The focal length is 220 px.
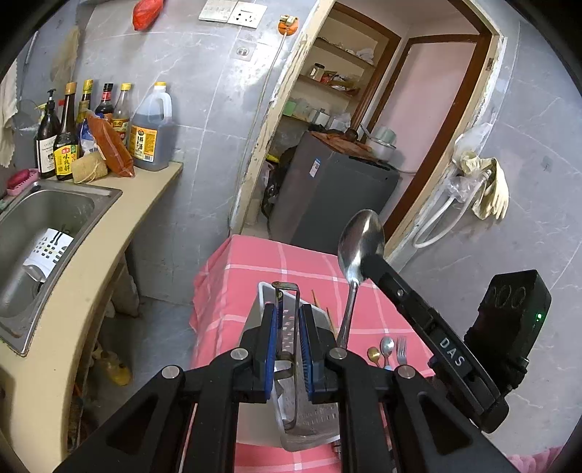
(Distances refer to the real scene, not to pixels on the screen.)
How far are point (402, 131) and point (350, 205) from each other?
0.68m

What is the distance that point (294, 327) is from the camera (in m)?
0.14

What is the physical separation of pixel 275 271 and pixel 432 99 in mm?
1422

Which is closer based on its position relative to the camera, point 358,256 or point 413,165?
point 358,256

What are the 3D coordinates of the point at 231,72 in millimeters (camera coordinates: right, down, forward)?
(-154, -493, 452)

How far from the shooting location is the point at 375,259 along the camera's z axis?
6.50 inches

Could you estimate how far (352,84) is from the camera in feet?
4.91

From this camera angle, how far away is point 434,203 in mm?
795

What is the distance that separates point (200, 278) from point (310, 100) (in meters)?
1.80

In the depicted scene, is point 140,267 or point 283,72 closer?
point 283,72

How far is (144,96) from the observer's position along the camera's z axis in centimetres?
43.3

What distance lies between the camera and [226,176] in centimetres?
66.6

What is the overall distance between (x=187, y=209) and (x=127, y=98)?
1.485 feet

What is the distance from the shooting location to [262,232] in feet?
5.79

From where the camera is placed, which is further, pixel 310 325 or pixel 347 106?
pixel 347 106

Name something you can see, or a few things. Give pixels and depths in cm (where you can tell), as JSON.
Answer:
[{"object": "steel sink", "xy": [44, 226]}, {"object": "pink checked tablecloth", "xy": [255, 277]}, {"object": "large steel spoon", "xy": [358, 244], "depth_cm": 16.6}, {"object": "small silver spoon", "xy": [386, 346], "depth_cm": 36.3}, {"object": "grey appliance", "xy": [327, 182], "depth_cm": 110.4}, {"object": "perforated steel utensil holder", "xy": [309, 422]}]

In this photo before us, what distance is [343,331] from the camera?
0.494 feet

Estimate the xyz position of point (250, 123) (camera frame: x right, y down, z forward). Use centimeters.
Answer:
(-10.9, -37.5, 56.7)
